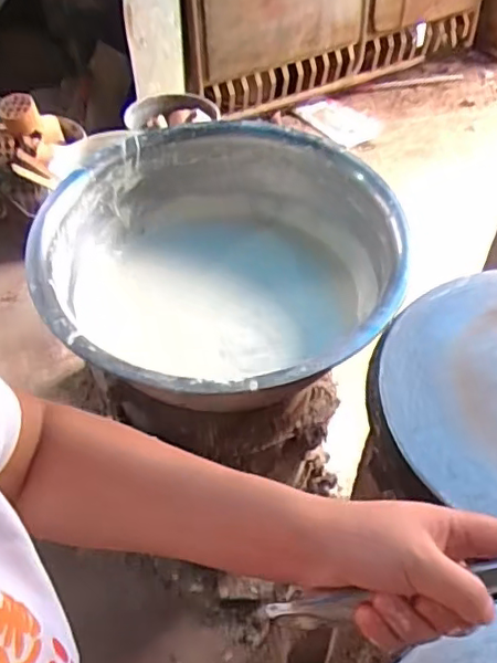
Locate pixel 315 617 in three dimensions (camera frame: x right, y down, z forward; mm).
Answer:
(36, 156, 367)

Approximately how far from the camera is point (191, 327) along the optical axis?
106.9 cm

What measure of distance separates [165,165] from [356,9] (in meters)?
1.690

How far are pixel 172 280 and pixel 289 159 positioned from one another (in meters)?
0.306

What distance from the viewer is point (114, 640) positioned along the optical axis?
1.467m

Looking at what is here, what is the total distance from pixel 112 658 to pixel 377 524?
128.7cm

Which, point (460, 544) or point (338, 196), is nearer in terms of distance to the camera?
point (460, 544)

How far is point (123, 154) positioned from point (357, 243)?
45.2 cm

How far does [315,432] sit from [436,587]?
3.100 feet

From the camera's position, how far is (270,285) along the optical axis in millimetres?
1196

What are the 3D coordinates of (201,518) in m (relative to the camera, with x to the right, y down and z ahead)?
(-0.027, 0.108, 0.389)

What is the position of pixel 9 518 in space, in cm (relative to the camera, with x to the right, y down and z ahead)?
(-11.2, 8.8, 32.0)

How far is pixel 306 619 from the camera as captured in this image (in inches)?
14.55

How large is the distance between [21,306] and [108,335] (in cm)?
141.8

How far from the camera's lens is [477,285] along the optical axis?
78.8cm

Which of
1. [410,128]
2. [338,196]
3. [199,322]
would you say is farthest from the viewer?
[410,128]

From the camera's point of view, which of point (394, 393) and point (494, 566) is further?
point (394, 393)

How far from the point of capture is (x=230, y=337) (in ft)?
3.634

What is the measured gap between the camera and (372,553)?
1.180ft

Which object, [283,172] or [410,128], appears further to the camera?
[410,128]

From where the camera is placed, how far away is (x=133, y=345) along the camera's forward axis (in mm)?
1070

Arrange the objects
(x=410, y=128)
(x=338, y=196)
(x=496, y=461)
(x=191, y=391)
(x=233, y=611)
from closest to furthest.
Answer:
(x=496, y=461) < (x=191, y=391) < (x=338, y=196) < (x=233, y=611) < (x=410, y=128)

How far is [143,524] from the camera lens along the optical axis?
39.8 centimetres
